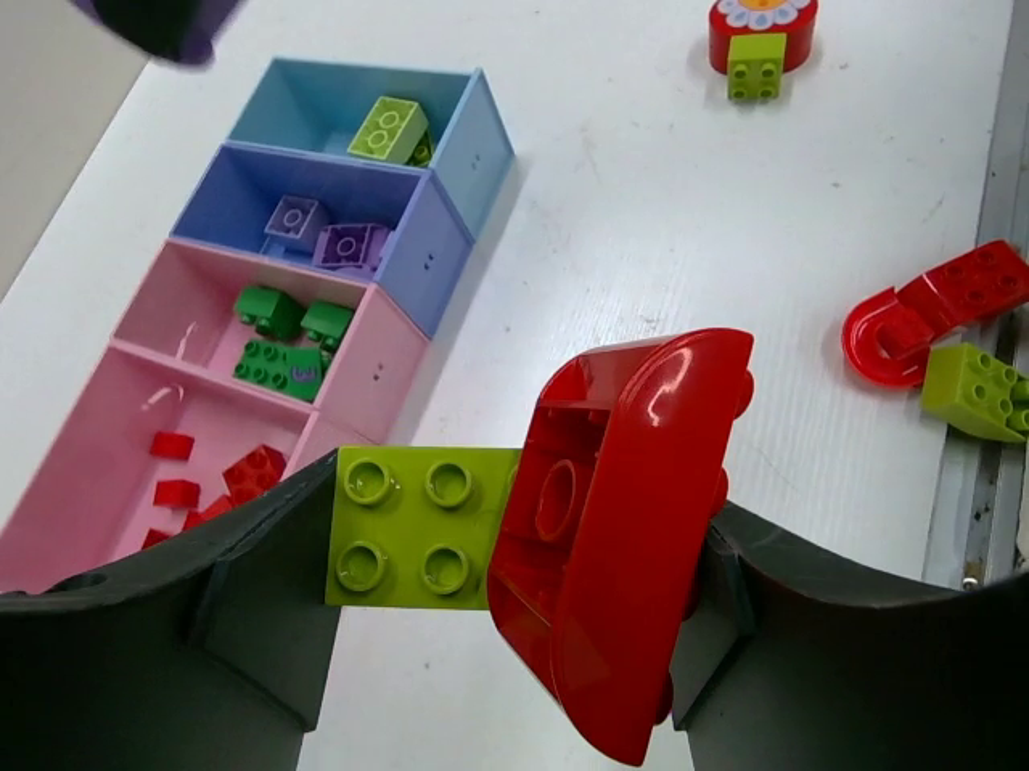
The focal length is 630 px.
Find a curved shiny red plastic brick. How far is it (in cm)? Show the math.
Pixel: (634, 418)
Endpoints: (560, 703), (659, 344)
Apparent size = √((659 - 560)² + (703 - 344)²) = 372 px
Real size ≈ 5.1 cm
Distance = focal length · real size / apparent size = 630 · 5.1 / 372 = 8.6 cm
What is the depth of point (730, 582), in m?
0.082
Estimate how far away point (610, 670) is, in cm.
8.4
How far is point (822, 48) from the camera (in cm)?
39.8
